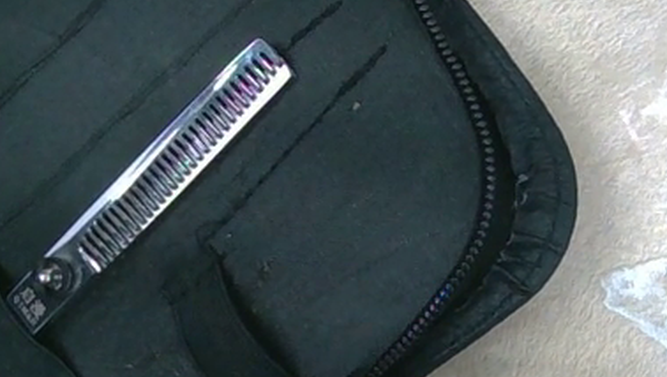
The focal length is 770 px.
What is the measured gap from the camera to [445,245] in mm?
158

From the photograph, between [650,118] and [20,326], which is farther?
[20,326]

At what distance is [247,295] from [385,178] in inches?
1.58

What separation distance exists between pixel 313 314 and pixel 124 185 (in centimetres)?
5.1

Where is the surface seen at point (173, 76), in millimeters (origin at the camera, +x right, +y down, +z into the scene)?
(-34, -24, 171)

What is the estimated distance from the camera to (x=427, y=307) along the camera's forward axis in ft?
0.516

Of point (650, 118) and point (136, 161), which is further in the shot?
point (136, 161)

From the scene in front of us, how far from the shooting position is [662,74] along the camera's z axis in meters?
0.151

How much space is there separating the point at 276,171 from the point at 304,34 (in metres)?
0.029

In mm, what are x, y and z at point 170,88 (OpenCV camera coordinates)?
(-35, -21, 172)

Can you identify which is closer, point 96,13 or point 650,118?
point 650,118

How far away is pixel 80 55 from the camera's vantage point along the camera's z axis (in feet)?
0.579

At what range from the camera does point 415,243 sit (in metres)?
0.160

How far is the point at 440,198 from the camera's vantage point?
0.519ft

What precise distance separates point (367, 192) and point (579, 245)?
1.79 inches

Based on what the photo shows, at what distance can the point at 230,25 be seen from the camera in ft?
0.552

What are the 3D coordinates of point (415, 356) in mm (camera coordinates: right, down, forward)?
(17, 36, 159)

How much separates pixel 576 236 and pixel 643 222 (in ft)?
0.044

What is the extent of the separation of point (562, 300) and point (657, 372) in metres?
0.025

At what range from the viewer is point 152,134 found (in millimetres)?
173

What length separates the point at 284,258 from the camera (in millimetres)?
167
